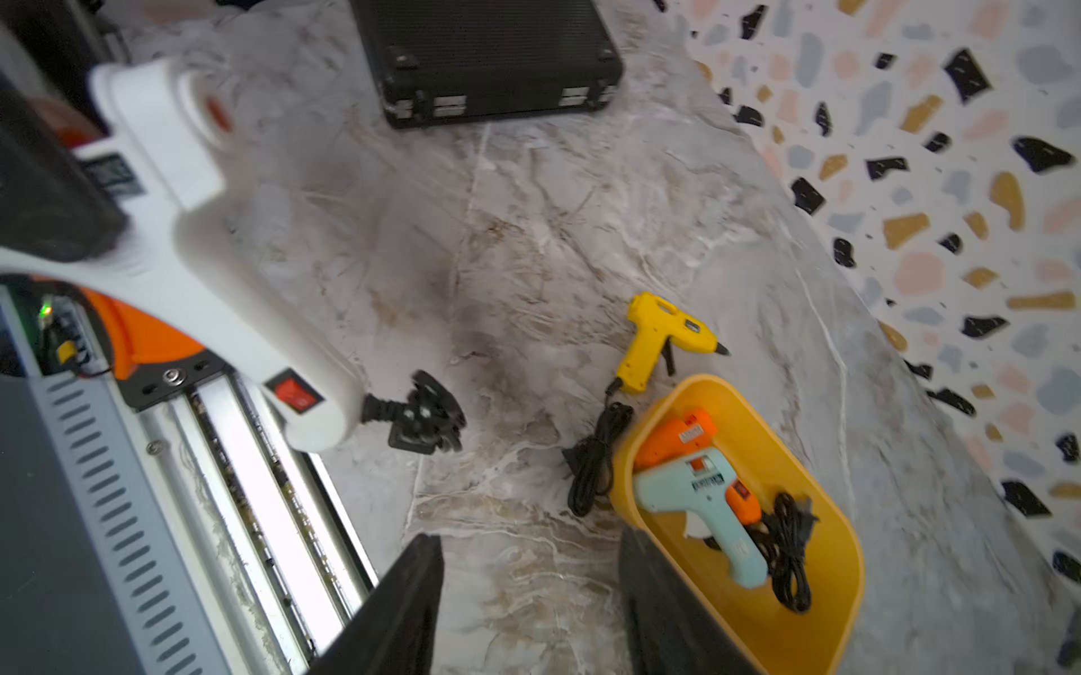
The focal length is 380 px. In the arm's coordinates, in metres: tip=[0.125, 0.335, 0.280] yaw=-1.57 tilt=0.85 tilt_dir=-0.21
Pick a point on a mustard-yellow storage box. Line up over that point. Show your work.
Mustard-yellow storage box: at (820, 631)
Where the gripper would land: (463, 507)
Offset right in the image ≈ 0.326 m
Offset up in the image ≈ -0.096 m
Image right, in the arm's axes = (cos(yaw), sin(yaw)) = (cos(-1.57), sin(-1.57)) = (0.001, -1.000)
Image up, in the arm's axes = (-sin(yaw), cos(yaw)) = (1.000, 0.001)
Move = offset right * image right + offset up * image up = 0.326 * (0.001, -1.000) + (-0.096) * (1.000, 0.001) = (-0.096, -0.326) m
Goal = tip + move = (0.125, 0.335) + (-0.096, -0.326) = (0.029, 0.009) m
Length of the move = sqrt((-0.096)^2 + (-0.326)^2) = 0.340 m
Already lined up (within 0.02 m)? 0.340 >= 0.02, so no
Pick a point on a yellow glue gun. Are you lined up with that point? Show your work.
Yellow glue gun: at (655, 339)
Where the gripper would land: (463, 507)
Offset right in the image ≈ 0.192 m
Offset up in the image ≈ 0.158 m
Image right, in the arm's axes = (cos(yaw), sin(yaw)) = (cos(-1.57), sin(-1.57)) = (0.001, -1.000)
Image up, in the arm's axes = (-sin(yaw), cos(yaw)) = (1.000, 0.001)
Move = offset right * image right + offset up * image up = 0.192 * (0.001, -1.000) + 0.158 * (1.000, 0.001) = (0.158, -0.192) m
Goal = tip + move = (0.125, 0.335) + (0.158, -0.192) = (0.283, 0.143) m
Length of the move = sqrt(0.158^2 + (-0.192)^2) = 0.249 m
Lined up (within 0.02 m)? 0.249 >= 0.02, so no
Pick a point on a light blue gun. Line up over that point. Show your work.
Light blue gun: at (708, 496)
Where the gripper would land: (463, 507)
Offset right in the image ≈ 0.216 m
Offset up in the image ≈ 0.010 m
Image right, in the arm's axes = (cos(yaw), sin(yaw)) = (cos(-1.57), sin(-1.57)) = (0.001, -1.000)
Image up, in the arm's axes = (-sin(yaw), cos(yaw)) = (1.000, 0.001)
Move = offset right * image right + offset up * image up = 0.216 * (0.001, -1.000) + 0.010 * (1.000, 0.001) = (0.010, -0.216) m
Goal = tip + move = (0.125, 0.335) + (0.010, -0.216) = (0.135, 0.119) m
Length of the move = sqrt(0.010^2 + (-0.216)^2) = 0.216 m
Already lined up (within 0.02 m)? 0.216 >= 0.02, so no
